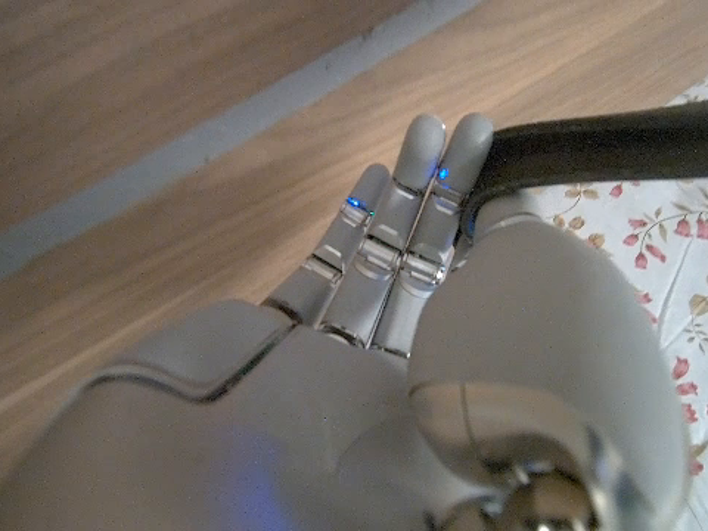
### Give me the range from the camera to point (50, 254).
8.2 in

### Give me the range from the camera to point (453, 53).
9.2 in

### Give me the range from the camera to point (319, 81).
8.1 in

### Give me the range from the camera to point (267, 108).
8.1 in

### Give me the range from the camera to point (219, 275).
10.5 in

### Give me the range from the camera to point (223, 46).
7.0 in

